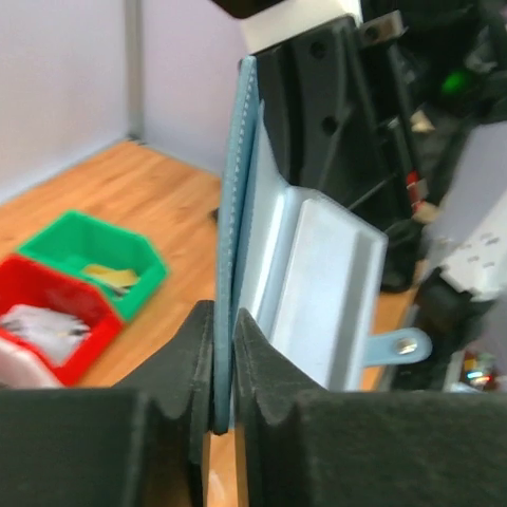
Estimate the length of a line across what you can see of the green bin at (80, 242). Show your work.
True span ≈ 18.8 cm
Opposite edges: (50, 225), (154, 291)
Span in the image = √((154 − 50)² + (291 − 225)²) = 123 px
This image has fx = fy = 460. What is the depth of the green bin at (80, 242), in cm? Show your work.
Depth = focal length × true span / span in the image = 460 × 18.8 / 123 = 70.3 cm
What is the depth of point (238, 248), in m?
0.118
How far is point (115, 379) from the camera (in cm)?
57.9
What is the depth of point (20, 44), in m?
0.765
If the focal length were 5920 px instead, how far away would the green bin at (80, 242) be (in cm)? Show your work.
Depth = focal length × true span / span in the image = 5920 × 18.8 / 123 = 904.8 cm
